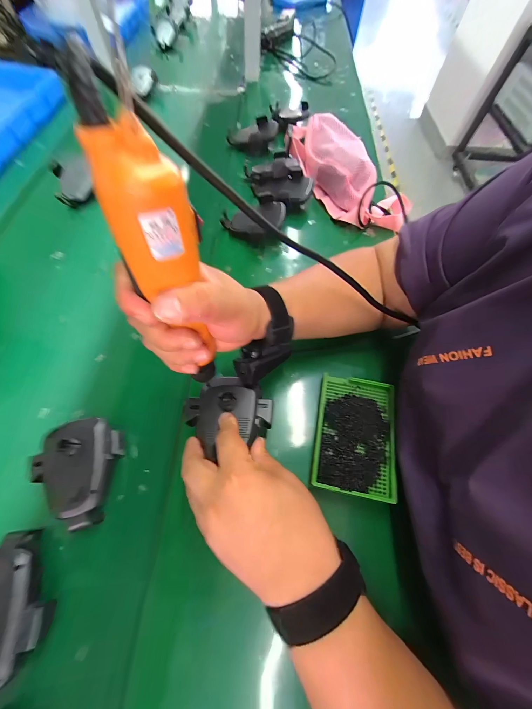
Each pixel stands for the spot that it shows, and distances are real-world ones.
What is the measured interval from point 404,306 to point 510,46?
7.229ft

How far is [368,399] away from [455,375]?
130mm

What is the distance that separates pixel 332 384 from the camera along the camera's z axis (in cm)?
35.0

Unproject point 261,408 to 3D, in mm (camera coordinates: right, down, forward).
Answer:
(-5, 59, 290)

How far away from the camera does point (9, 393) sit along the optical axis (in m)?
0.489

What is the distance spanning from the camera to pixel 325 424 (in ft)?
1.064

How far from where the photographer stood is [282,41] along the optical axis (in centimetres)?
88.3

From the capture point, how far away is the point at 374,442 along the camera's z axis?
315mm

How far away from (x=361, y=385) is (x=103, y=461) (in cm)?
32.6

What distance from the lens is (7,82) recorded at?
1.982 ft

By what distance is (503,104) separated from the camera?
1321mm

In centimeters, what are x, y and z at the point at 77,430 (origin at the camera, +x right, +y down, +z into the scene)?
(-22.7, 9.1, 31.5)

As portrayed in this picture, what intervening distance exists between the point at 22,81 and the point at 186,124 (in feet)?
1.263

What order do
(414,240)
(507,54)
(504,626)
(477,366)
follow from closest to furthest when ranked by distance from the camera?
(504,626)
(477,366)
(414,240)
(507,54)

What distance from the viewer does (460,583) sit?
185mm

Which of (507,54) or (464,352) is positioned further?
(507,54)

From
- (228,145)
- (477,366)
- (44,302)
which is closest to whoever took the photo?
(477,366)

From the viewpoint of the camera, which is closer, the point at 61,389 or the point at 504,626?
the point at 504,626

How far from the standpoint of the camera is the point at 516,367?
7.17 inches

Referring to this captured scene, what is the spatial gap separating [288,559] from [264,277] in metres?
0.393

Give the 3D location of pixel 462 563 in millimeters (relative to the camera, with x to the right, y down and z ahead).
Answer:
(140, 149, 187)

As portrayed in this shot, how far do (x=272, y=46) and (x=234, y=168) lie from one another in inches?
26.72

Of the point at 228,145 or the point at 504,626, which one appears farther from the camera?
the point at 228,145
